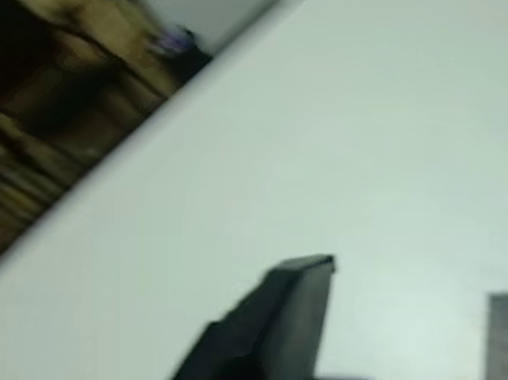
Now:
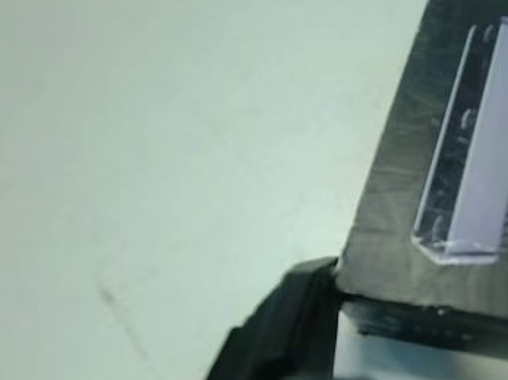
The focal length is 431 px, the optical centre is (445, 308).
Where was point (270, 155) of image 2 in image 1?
[404, 379]
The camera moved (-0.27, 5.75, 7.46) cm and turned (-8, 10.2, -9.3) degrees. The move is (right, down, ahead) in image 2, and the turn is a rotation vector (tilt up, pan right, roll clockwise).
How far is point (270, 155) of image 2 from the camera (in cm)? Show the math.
In image 1: (404, 379)
Lens distortion: small
Corrected for the turn = (404, 379) rotated by (8, -10.2, 9.3) degrees = (319, 306)
Shift in y = 306 − 155 = 151 px
Pixels from centre = 306 − 308 = -2 px
Depth = (focal length × move down − pixels from centre × move ahead) ÷ shift = (431 × 5.75 − (-2) × 7.46) ÷ 151 = (2478.25 − (-14.92)) ÷ 151 = 2493.17 ÷ 151 = 16.5 cm
